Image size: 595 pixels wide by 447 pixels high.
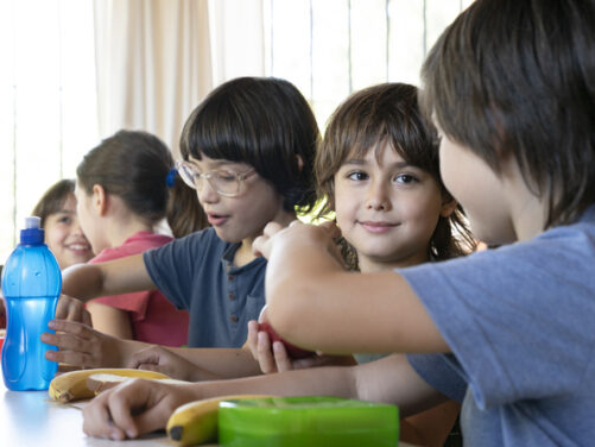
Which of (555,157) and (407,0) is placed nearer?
(555,157)

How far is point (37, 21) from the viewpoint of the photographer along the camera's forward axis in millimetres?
3462

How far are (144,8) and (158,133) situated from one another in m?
0.53

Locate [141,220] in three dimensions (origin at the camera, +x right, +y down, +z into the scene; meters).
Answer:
(-0.45, -0.01, 2.40)

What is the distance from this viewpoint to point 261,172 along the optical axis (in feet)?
5.56

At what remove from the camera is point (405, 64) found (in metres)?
4.02

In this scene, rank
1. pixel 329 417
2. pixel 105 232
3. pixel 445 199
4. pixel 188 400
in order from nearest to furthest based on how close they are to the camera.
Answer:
pixel 329 417 → pixel 188 400 → pixel 445 199 → pixel 105 232

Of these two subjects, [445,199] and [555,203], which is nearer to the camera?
[555,203]

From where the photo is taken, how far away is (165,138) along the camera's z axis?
3522mm

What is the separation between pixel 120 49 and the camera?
3.47 m

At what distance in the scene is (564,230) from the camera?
2.26 ft

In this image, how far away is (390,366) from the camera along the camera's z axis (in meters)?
0.98

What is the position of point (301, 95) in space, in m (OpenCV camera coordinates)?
(0.01, -0.27, 1.77)

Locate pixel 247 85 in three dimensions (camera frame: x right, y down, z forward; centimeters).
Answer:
(-11, -29, 175)

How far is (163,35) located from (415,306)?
3.14 meters

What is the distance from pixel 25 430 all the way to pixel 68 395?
6.3 inches

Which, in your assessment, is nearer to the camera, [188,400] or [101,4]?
[188,400]

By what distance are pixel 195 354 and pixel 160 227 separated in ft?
4.45

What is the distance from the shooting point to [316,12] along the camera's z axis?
386 cm

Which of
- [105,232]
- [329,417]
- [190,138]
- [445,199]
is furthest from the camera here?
[105,232]

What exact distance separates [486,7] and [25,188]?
3025 mm

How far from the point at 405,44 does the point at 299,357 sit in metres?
3.17

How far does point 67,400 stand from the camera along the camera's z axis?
1.03 metres
